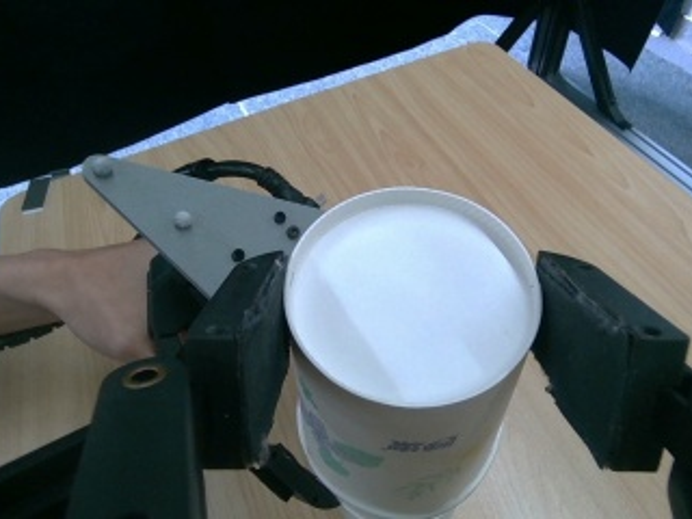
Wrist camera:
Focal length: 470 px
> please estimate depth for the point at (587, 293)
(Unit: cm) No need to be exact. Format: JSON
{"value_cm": 8}
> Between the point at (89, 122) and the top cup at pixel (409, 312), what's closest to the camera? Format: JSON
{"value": "top cup at pixel (409, 312)"}
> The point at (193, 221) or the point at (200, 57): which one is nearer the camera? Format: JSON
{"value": "point at (193, 221)"}
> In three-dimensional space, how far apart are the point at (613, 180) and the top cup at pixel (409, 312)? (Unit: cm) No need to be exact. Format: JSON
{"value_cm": 43}
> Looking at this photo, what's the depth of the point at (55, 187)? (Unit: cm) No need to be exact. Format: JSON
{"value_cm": 51}
